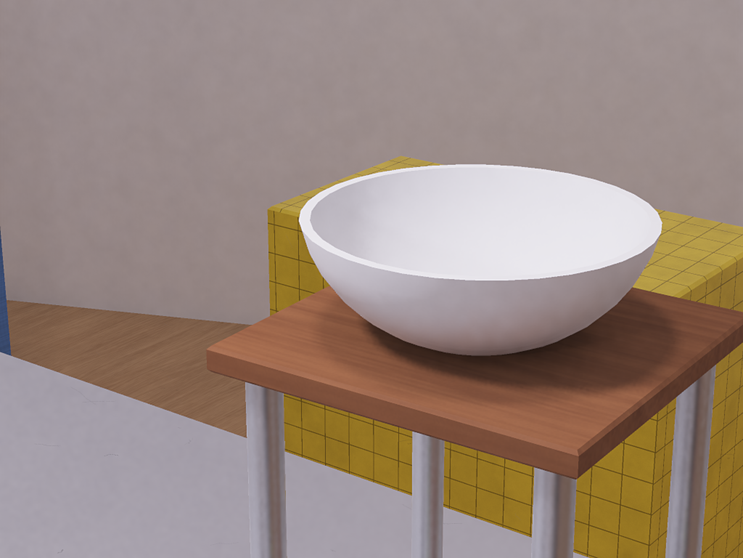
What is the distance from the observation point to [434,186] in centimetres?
50.2

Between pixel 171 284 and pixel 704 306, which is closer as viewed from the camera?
pixel 704 306

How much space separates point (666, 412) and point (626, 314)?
4.741 feet

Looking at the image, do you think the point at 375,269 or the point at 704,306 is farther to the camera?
the point at 704,306

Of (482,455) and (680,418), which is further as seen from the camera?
(482,455)

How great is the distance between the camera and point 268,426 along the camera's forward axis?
462 mm

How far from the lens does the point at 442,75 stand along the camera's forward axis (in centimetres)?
325.8

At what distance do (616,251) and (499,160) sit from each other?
9.285ft

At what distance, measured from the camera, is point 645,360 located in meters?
0.447

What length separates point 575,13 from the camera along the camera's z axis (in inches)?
123.94

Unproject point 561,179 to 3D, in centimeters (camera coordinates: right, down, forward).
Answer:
(5.7, -3.0, 49.5)

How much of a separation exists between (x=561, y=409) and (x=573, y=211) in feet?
0.303

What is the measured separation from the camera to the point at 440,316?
0.422 m

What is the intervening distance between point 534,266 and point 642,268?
58 mm

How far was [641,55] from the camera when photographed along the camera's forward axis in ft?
10.312

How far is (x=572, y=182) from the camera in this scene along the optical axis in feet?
1.617

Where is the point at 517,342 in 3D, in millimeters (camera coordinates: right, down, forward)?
(38, 17, 433)
